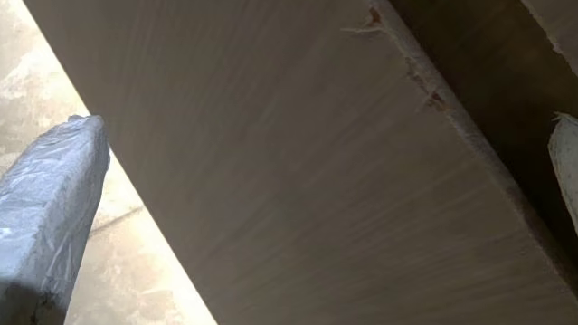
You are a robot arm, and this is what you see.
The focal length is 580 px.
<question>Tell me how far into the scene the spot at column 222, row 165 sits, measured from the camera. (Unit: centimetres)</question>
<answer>About 25.0 cm.</answer>
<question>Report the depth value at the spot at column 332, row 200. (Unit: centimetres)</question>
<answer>19.5 cm or so.</answer>
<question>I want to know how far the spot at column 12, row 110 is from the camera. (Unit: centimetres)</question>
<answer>Around 55.6 cm.</answer>
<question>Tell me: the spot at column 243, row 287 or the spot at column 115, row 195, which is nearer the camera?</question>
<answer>The spot at column 243, row 287 is closer.</answer>
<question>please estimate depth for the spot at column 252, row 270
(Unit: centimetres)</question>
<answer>I'd estimate 27.5 cm.</answer>
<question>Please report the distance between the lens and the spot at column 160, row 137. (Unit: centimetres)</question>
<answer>It's roughly 29.2 cm from the lens.</answer>
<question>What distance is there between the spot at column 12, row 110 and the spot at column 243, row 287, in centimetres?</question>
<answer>Estimated: 37.4 cm.</answer>
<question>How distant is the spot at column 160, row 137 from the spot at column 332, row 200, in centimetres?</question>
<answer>About 12.7 cm.</answer>
